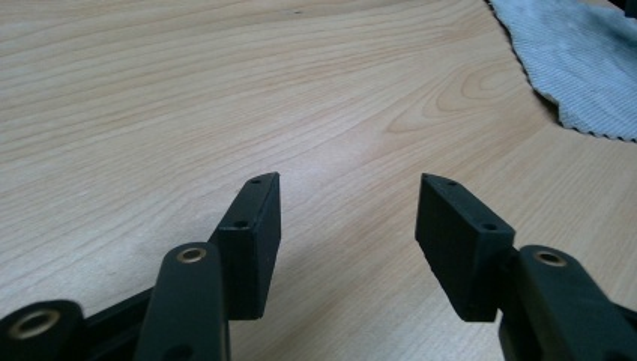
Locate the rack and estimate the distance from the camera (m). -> This photo doesn't show any rack.
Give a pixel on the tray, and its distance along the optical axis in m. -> No tray in view, so I can't say.
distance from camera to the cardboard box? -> I don't see a cardboard box.
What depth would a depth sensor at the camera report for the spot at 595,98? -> Roughly 0.267 meters.
